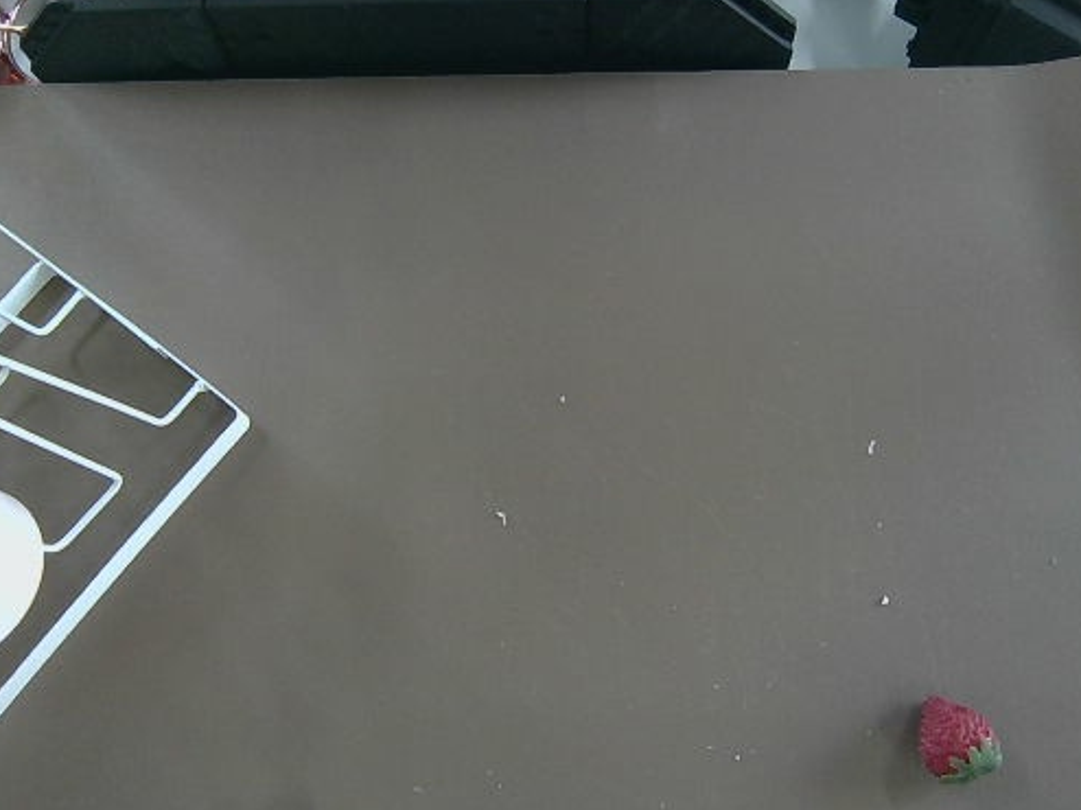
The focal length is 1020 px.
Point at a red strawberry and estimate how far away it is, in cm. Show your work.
Location: (961, 747)
Edge pixels: (920, 738), (996, 738)
Apparent span = 996 - 920 = 76 px
Actual span ≈ 3.0 cm
Distance = focal length · actual span / apparent span = 1020 · 3.0 / 76 = 40.3 cm
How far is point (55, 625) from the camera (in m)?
0.459
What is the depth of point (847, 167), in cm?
51.7
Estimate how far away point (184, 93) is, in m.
0.529
